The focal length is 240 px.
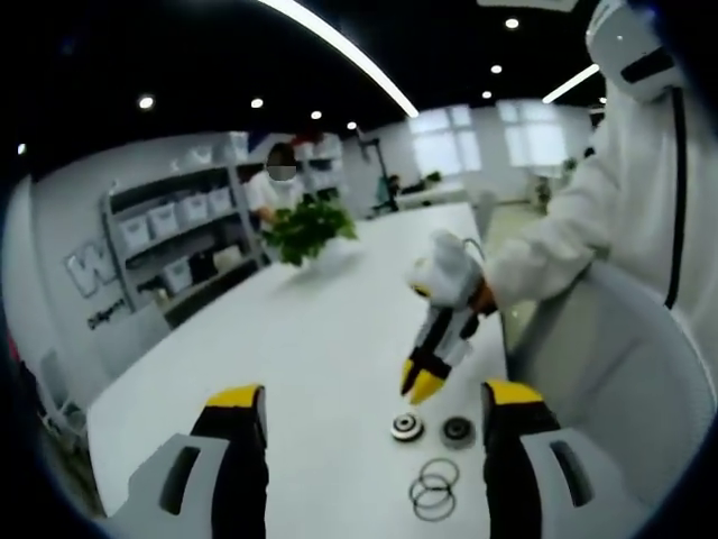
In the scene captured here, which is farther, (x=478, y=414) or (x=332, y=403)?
(x=332, y=403)

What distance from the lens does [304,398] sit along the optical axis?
0.357 metres

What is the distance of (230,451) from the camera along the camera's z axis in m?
0.053

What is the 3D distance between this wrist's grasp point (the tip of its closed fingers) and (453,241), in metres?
0.180

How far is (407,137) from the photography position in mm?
4723

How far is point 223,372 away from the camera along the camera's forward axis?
0.462 metres

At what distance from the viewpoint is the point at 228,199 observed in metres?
2.064

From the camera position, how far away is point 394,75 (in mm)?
3105

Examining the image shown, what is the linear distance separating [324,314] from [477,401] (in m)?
0.445

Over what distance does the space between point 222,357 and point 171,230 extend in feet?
5.908

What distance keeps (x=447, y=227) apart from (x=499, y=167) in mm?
4354

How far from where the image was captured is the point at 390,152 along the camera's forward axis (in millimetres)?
4974

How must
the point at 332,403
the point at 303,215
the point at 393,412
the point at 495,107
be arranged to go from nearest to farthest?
the point at 393,412 < the point at 332,403 < the point at 303,215 < the point at 495,107

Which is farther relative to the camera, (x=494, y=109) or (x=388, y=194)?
(x=494, y=109)

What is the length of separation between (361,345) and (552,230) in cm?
39.2

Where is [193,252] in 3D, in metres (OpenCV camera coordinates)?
(-2.026, -0.265, 2.228)

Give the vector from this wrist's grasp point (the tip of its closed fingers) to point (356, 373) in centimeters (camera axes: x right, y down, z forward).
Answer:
(-2.4, 11.3, 27.7)

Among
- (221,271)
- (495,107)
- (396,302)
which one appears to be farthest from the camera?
(495,107)

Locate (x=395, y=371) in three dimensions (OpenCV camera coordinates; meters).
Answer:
(0.046, 0.160, 0.374)

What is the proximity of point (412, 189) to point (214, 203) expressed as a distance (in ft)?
9.434

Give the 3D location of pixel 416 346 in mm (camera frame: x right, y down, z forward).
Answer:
(65, 94, 301)

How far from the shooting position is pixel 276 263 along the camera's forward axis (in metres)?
1.354

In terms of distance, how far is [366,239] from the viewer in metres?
1.292

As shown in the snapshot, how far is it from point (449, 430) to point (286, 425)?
0.794 feet

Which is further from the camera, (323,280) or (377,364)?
(323,280)

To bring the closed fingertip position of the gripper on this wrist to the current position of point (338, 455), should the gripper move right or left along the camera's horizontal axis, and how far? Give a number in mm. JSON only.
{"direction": "left", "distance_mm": 42}

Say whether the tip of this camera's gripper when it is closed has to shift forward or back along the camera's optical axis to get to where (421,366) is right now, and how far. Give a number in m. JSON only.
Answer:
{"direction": "forward", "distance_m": 0.158}
